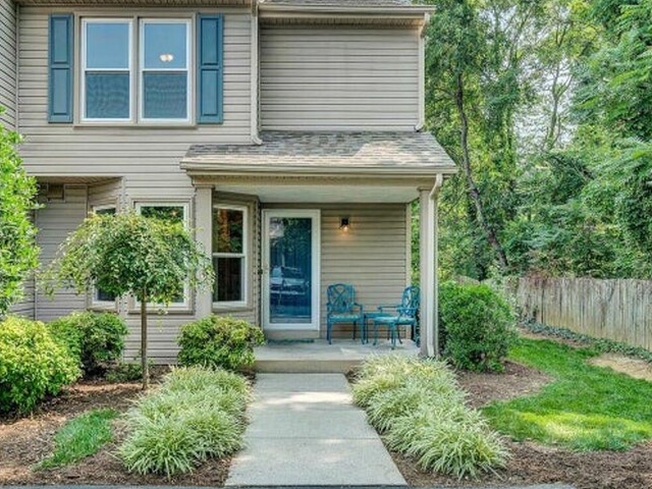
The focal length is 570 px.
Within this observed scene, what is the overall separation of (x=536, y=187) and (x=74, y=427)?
46.9ft

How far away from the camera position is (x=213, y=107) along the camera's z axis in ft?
29.7

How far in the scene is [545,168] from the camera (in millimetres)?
16542

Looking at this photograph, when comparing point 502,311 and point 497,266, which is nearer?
point 502,311

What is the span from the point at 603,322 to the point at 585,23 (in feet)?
32.7

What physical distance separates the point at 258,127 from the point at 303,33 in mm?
2009

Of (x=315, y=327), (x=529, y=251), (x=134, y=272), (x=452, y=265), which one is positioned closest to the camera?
(x=134, y=272)

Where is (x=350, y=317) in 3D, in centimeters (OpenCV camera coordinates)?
(40, 125, 961)

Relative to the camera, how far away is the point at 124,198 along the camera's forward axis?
8.80m

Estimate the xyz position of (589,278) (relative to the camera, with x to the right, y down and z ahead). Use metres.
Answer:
(6.12, 0.83, 13.62)

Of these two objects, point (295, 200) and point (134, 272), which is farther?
point (295, 200)

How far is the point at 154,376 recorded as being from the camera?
7.84 m

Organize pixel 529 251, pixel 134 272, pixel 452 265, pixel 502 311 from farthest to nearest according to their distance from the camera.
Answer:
pixel 452 265 > pixel 529 251 > pixel 502 311 > pixel 134 272

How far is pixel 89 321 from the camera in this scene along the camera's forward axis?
7.54 meters

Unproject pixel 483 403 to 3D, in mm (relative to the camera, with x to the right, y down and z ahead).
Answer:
(1782, 1834, 6524)

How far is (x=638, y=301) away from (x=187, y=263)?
8.84 m

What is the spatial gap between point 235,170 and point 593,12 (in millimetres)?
12094

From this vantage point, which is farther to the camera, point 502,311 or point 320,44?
point 320,44

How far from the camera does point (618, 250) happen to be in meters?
13.2

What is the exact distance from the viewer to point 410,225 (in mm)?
10634

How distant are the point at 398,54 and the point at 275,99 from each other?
2.36 metres

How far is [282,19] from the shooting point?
10129mm

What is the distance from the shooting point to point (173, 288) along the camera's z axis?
21.9 ft
